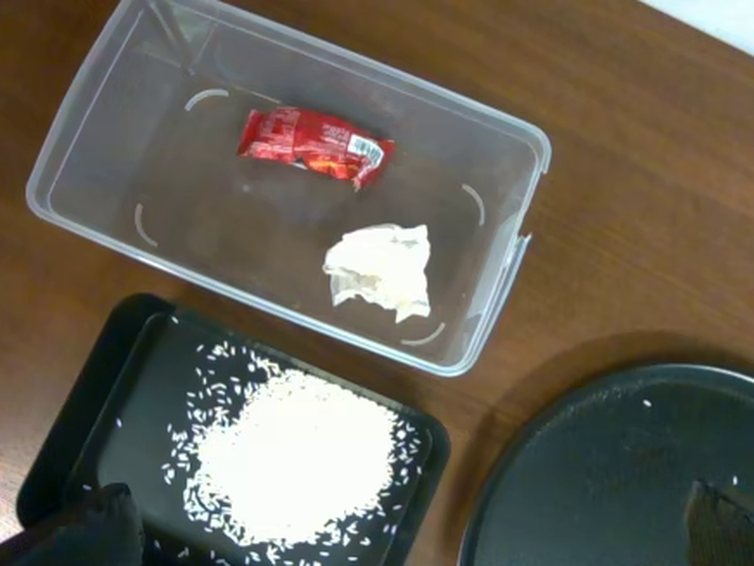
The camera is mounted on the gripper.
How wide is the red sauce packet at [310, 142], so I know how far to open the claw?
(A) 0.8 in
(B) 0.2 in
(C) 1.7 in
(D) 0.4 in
C
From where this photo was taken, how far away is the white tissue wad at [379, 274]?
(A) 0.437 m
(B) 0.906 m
A
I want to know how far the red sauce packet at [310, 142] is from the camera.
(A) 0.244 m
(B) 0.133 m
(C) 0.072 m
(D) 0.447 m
D
